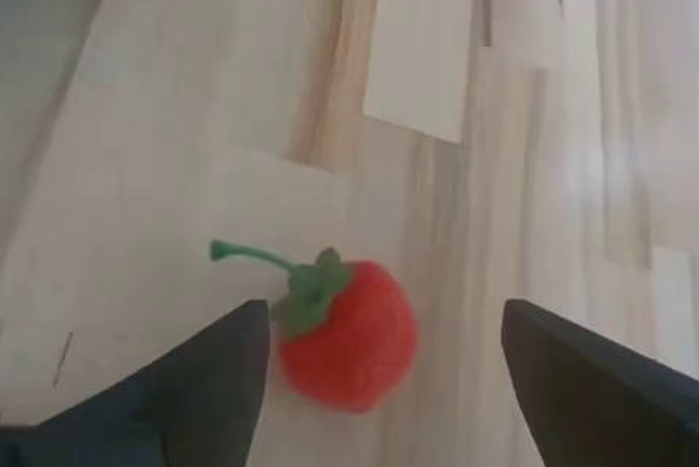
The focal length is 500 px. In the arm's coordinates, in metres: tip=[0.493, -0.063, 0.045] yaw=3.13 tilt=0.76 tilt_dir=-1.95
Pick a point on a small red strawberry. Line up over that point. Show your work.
Small red strawberry: pixel (349, 334)
Spot straight below the gripper: (356, 328)
Gap right in the picture ≈ -0.002 m
Gap up in the picture ≈ -0.002 m
Picture right, in the arm's axes = (cos(yaw), sin(yaw)) = (cos(3.13), sin(3.13)) = (-1.000, 0.012)
Picture up, in the arm's axes = (-sin(yaw), cos(yaw)) = (-0.012, -1.000)
Move = gap right × picture right + gap up × picture up = -0.002 × (-1.000, 0.012) + (-0.002) × (-0.012, -1.000) = (0.002, 0.002) m
Target = tip + move = (0.493, -0.063) + (0.002, 0.002) = (0.495, -0.061) m
Length of the move = √(0.002² + 0.002²) = 0.003 m
Lined up to begin with (within 0.02 m)? 0.003 < 0.02, so yes
